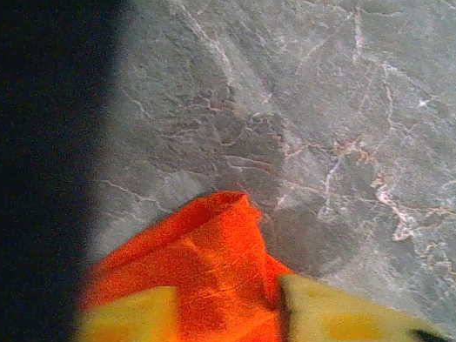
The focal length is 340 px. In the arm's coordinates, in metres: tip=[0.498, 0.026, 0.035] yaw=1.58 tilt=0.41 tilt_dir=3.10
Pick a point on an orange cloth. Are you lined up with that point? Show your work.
Orange cloth: at (208, 249)
Spot straight below the gripper: (225, 285)
Gap right in the picture ≈ -0.005 m
Gap up in the picture ≈ 0.011 m
Picture right, in the arm's axes = (cos(yaw), sin(yaw)) = (cos(1.58), sin(1.58)) = (-0.009, 1.000)
Picture up, in the arm's axes = (-sin(yaw), cos(yaw)) = (-1.000, -0.009)
Move = gap right * picture right + gap up * picture up = -0.005 * (-0.009, 1.000) + 0.011 * (-1.000, -0.009) = (-0.011, -0.005) m
Goal = tip + move = (0.498, 0.026) + (-0.011, -0.005) = (0.487, 0.021) m
Distance to move = sqrt((-0.011)^2 + (-0.005)^2) = 0.012 m
Lined up (within 0.02 m)? 0.012 < 0.02, so yes
